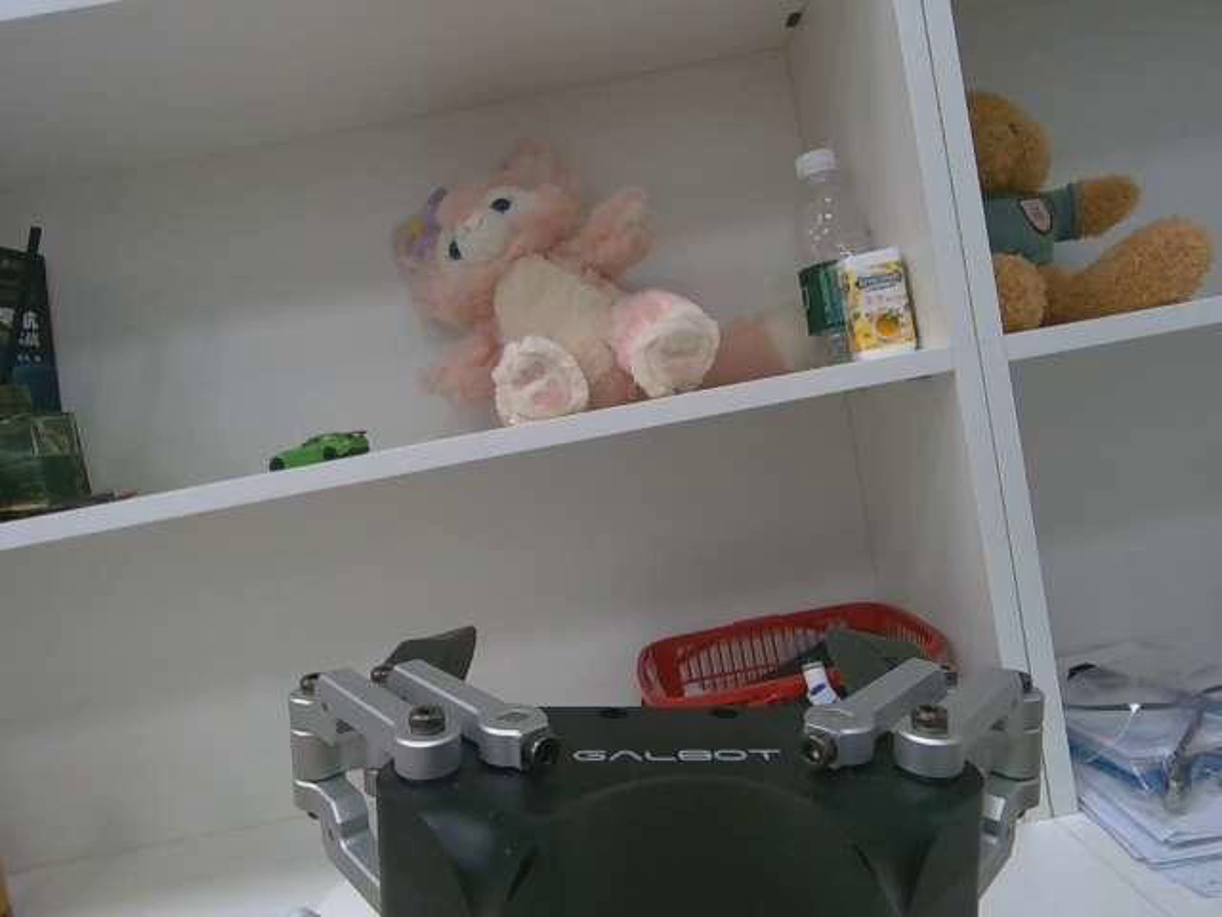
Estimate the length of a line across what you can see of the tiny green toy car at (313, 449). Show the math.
Real size ≈ 7.7 cm
Edge pixels: (271, 458), (365, 439)
Apparent size = sqrt((365 - 271)^2 + (458 - 439)^2) = 96 px
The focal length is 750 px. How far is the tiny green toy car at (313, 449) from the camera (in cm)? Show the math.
Distance = focal length * real size / apparent size = 750 * 7.7 / 96 = 60.2 cm
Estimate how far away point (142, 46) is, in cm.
54.1
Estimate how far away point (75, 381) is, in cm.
74.4
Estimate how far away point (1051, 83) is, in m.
0.740
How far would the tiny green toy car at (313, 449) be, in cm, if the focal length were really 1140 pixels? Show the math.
Distance = focal length * real size / apparent size = 1140 * 7.7 / 96 = 91.4 cm
